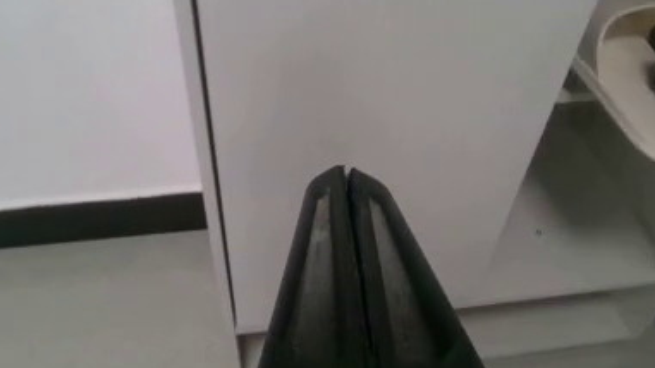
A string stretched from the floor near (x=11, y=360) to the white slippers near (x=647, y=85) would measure 59.3 centimetres.
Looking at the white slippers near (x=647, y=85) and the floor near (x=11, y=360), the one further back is the floor.
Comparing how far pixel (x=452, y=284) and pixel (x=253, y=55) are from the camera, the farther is pixel (x=452, y=284).
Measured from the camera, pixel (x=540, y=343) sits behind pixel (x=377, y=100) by 28.1 centimetres.
